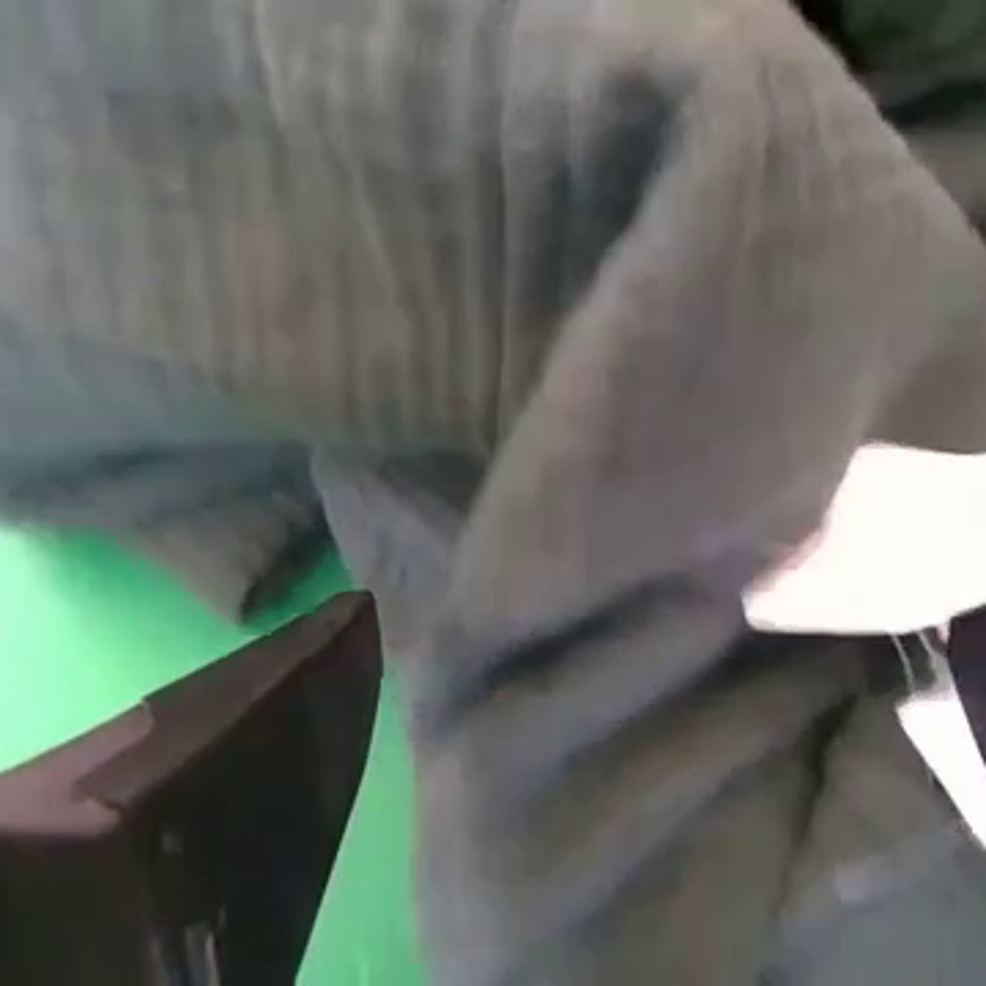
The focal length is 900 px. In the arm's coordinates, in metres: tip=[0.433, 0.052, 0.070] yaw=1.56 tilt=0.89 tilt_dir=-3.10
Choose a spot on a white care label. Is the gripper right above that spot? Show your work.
White care label: at (924, 535)
Going straight down, the gripper lands at: (663, 675)
Error right in the image ≈ 0.037 m
Error up in the image ≈ 0.018 m
Image right, in the arm's axes = (cos(yaw), sin(yaw)) = (cos(1.56), sin(1.56)) = (0.011, 1.000)
Image up, in the arm's axes = (-sin(yaw), cos(yaw)) = (-1.000, 0.011)
Move = error right * image right + error up * image up = 0.037 * (0.011, 1.000) + 0.018 * (-1.000, 0.011) = (-0.018, 0.037) m
Target = tip + move = (0.433, 0.052) + (-0.018, 0.037) = (0.415, 0.089) m
Length of the move = sqrt((-0.018)^2 + 0.037^2) = 0.041 m
Lined up (within 0.02 m)? 0.041 >= 0.02, so no
